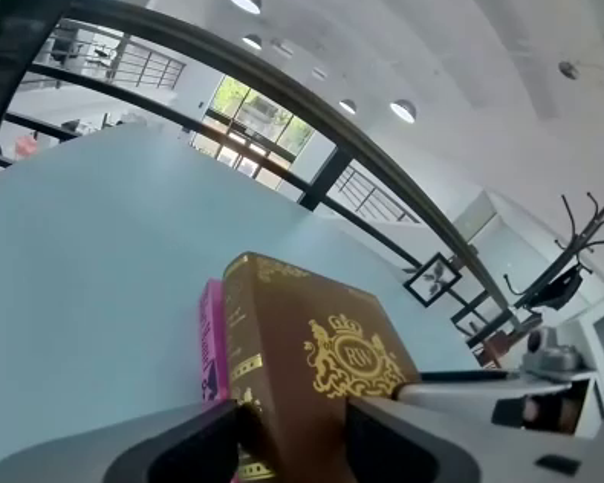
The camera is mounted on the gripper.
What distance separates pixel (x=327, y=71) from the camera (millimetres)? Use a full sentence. The camera sees pixel (x=327, y=71) at a depth of 5060 millimetres.
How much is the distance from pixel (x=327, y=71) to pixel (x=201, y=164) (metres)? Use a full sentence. A string stretched from pixel (x=327, y=71) to pixel (x=201, y=164) would measure 6.082 metres.
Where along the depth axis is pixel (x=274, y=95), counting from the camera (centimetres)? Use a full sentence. From the lens, pixel (x=274, y=95) is about 59.5 centimetres away.
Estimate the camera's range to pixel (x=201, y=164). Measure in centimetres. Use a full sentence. The estimated depth of pixel (x=201, y=164) from the camera is 47.8 centimetres.
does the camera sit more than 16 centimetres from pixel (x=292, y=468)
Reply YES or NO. NO
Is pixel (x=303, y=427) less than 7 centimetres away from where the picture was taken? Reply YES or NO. NO
